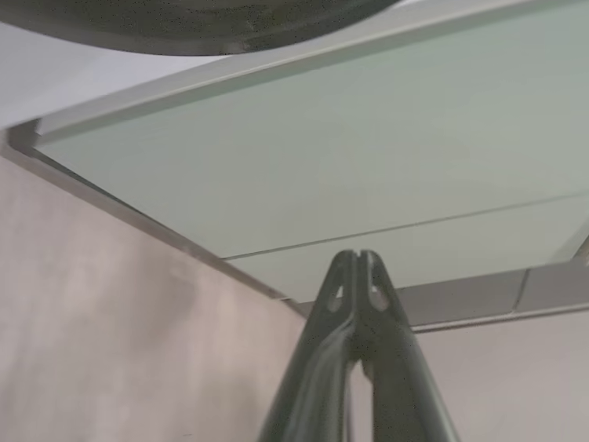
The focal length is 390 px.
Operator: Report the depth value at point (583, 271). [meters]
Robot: Approximately 0.870 m.
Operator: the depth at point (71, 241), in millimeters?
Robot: Approximately 680 mm.
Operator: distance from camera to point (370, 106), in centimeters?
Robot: Approximately 41.6 cm.
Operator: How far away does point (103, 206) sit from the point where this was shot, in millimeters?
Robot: Approximately 753 mm.
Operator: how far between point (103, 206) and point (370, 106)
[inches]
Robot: Approximately 21.5 in.
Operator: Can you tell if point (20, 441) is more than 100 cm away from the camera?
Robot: No.
